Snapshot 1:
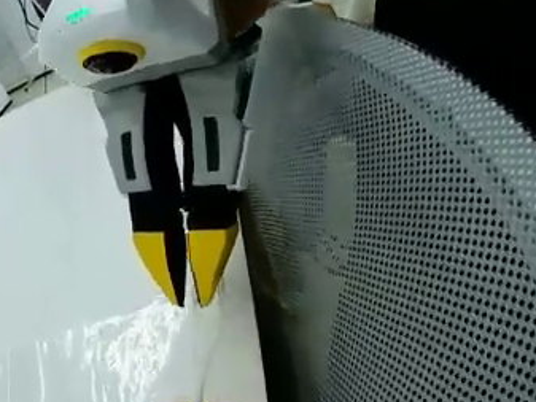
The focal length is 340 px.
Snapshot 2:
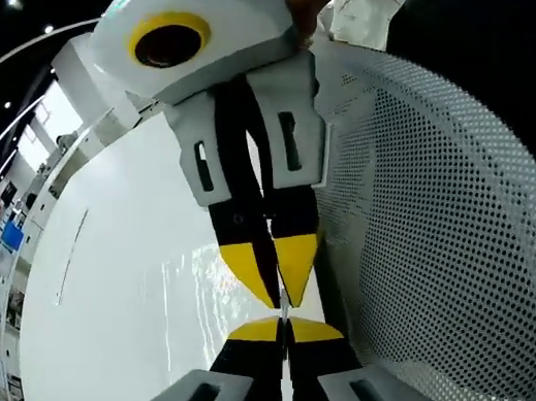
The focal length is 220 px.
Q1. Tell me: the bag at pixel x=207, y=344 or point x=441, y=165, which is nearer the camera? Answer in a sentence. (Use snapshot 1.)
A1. The closer one is point x=441, y=165.

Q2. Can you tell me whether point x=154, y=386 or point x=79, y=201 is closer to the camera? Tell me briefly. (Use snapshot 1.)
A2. point x=154, y=386

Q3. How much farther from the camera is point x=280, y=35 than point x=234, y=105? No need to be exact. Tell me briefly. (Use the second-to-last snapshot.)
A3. Approximately 92 mm.

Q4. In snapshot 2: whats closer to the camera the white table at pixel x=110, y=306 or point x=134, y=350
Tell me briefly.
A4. Looks like point x=134, y=350.

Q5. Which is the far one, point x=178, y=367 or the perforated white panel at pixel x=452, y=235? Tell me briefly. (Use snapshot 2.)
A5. point x=178, y=367

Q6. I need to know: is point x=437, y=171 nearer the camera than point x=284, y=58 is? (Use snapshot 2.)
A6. no

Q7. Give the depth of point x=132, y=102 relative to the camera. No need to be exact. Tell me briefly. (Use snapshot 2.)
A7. Looks like 4149 mm.

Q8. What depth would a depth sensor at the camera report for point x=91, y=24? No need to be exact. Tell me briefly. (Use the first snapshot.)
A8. 94 mm from the camera.

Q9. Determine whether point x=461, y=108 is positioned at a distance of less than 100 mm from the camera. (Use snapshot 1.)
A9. no

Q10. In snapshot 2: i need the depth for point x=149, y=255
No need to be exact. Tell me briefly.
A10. Approximately 282 mm.

